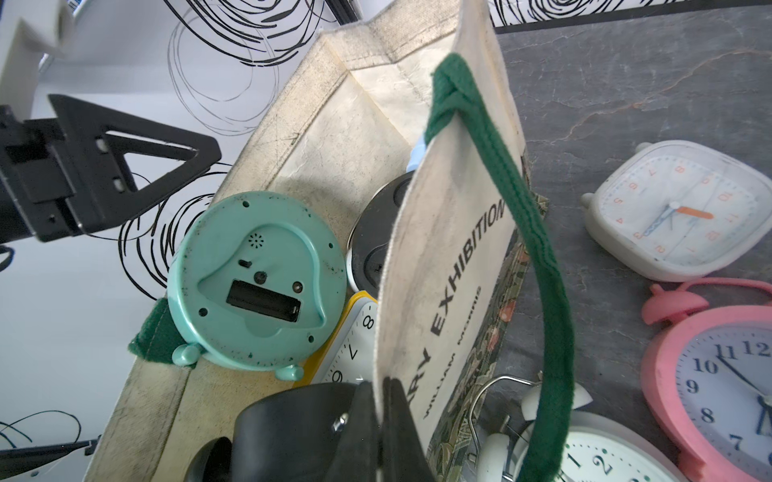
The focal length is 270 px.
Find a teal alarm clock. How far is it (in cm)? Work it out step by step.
Pixel: (255, 290)
Edges: (245, 369), (269, 192)
Size in the image = √((269 − 245)² + (369 − 192)²) = 179 px
True size ≈ 12.1 cm
Depth = focal length × true size ÷ size in the image = 270 × 12.1 ÷ 179 = 18.3 cm
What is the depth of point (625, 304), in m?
0.231
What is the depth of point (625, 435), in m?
0.180
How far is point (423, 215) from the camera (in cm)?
9.7
